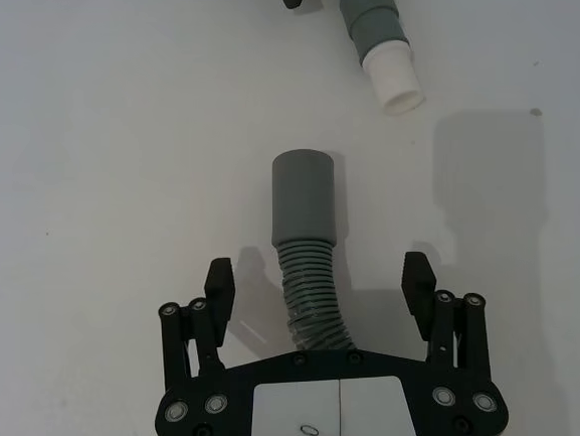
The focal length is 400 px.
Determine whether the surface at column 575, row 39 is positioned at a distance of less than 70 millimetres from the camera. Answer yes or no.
no

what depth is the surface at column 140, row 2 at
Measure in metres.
about 0.24 metres

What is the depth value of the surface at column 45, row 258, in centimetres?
about 20 centimetres

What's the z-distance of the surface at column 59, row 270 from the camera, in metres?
about 0.20 metres

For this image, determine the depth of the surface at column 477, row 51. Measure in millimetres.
about 189 millimetres

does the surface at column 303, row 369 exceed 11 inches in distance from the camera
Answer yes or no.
no

